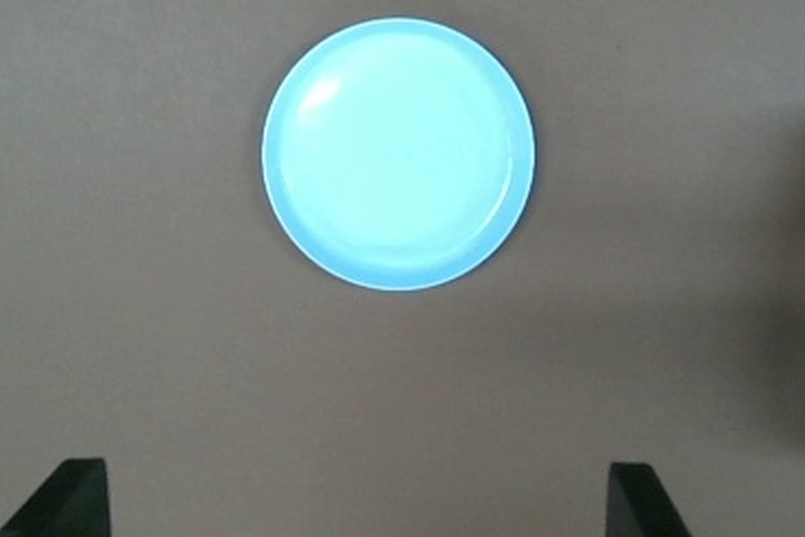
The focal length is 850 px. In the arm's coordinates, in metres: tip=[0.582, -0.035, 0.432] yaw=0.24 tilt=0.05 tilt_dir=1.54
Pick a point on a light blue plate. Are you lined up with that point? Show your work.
Light blue plate: at (395, 136)
Spot straight below the gripper: (390, 252)
Error right in the picture ≈ 0.005 m
Error up in the picture ≈ 0.081 m
Picture right, in the arm's axes = (cos(yaw), sin(yaw)) = (cos(0.24), sin(0.24)) = (0.971, 0.238)
Picture up, in the arm's axes = (-sin(yaw), cos(yaw)) = (-0.238, 0.971)
Move = error right × picture right + error up × picture up = 0.005 × (0.971, 0.238) + 0.081 × (-0.238, 0.971) = (-0.014, 0.080) m
New position = tip + move = (0.582, -0.035) + (-0.014, 0.080) = (0.568, 0.045) m
Length of the move = √((-0.014)² + 0.080²) = 0.081 m
Lined up (within 0.02 m)? 0.081 ≥ 0.02, so no
